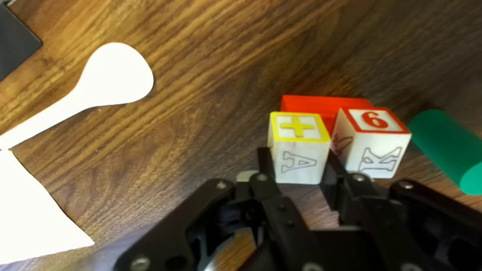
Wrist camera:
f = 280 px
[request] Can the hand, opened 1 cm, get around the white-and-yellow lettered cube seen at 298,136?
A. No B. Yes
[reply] A.
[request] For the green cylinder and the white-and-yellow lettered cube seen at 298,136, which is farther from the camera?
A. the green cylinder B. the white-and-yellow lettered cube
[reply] A.
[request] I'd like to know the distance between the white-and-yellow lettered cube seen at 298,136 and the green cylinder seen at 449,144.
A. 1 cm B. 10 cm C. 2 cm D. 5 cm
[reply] B.
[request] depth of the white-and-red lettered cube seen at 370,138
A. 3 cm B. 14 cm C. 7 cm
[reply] B.
